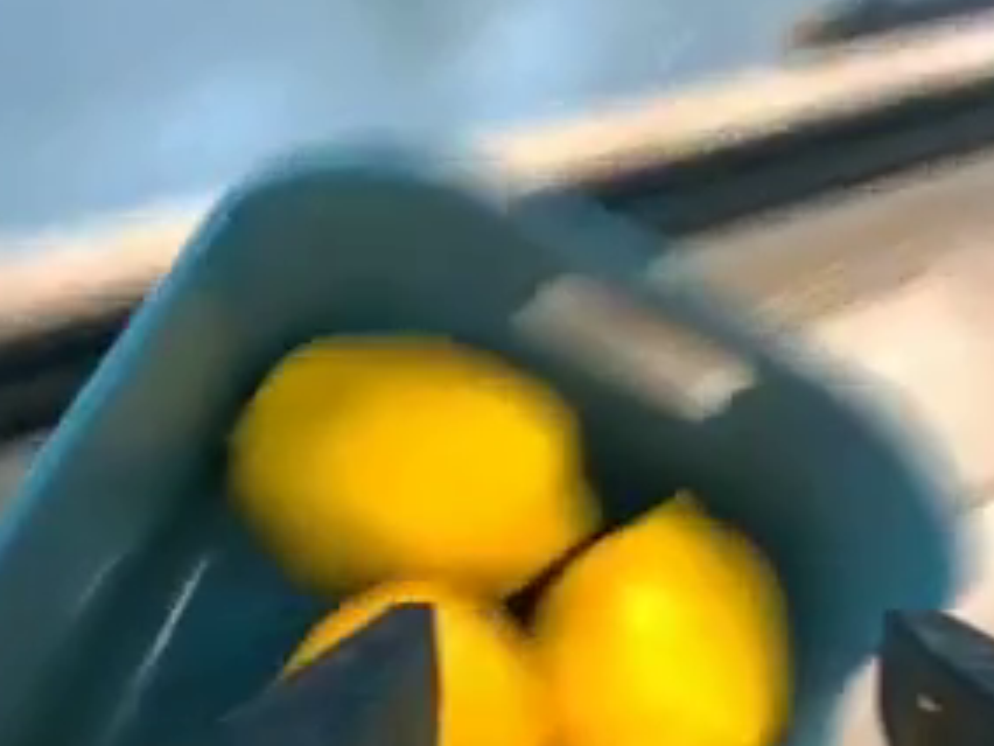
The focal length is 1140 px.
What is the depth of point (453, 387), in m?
0.218
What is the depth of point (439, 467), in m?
0.210
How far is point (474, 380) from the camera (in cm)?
22.1
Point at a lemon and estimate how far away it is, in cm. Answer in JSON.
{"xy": [404, 450], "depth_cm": 20.9}
